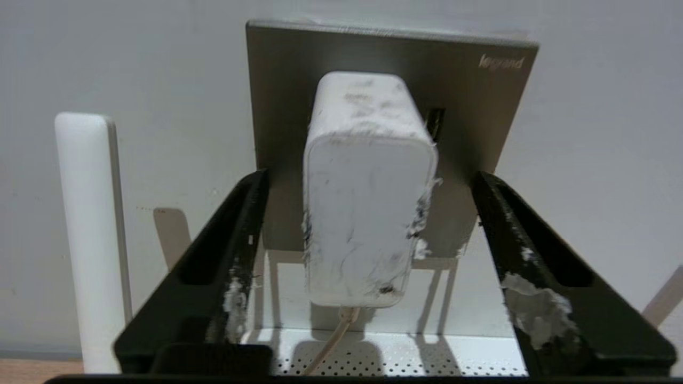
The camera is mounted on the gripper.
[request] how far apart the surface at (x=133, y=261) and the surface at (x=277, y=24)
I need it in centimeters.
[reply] 13.2 centimeters
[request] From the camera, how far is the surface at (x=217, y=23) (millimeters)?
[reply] 110 millimeters
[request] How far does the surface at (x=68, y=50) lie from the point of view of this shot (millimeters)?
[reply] 115 millimeters
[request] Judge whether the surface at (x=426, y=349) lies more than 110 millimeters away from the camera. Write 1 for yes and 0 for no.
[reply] 1
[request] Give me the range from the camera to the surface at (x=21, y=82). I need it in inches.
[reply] 4.8 inches
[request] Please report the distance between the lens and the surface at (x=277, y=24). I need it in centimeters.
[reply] 9.9 centimeters
